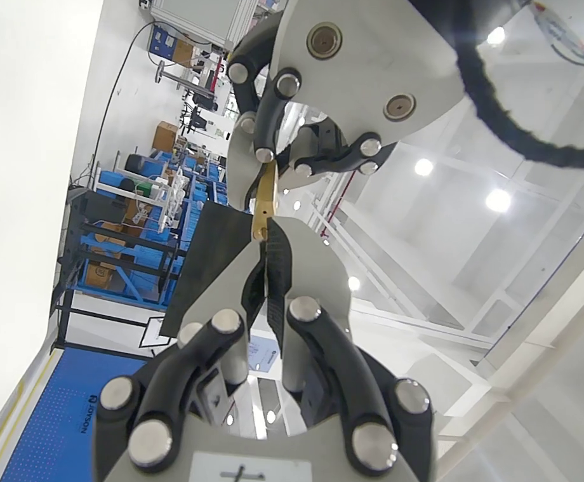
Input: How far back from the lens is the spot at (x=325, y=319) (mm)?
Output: ~87 millimetres
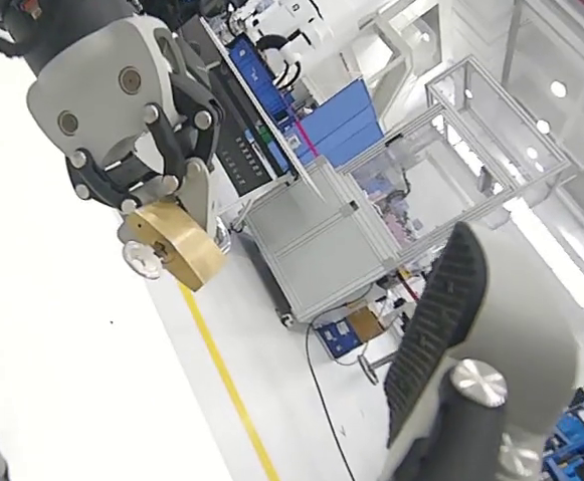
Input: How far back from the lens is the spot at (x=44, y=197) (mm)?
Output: ~487 millimetres
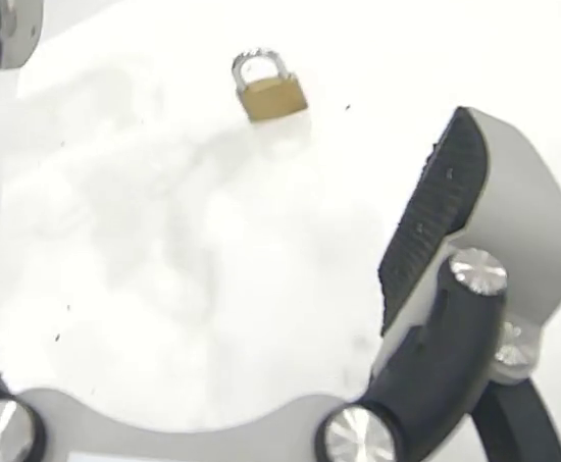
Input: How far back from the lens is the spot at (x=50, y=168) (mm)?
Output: ~417 millimetres
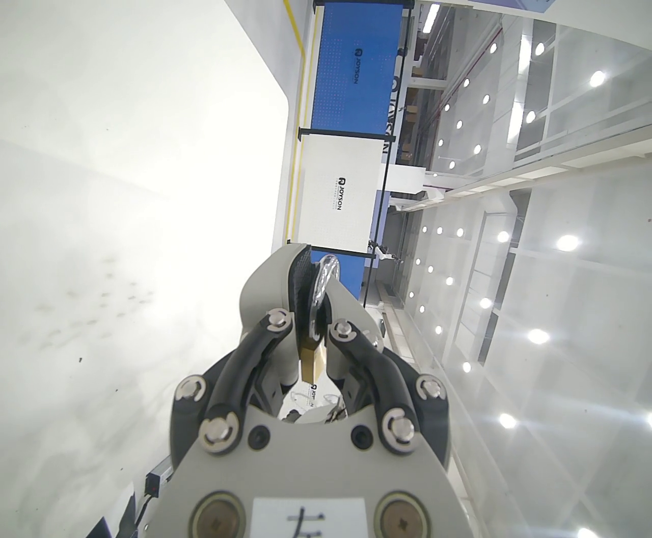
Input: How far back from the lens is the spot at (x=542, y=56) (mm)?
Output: ~3968 millimetres
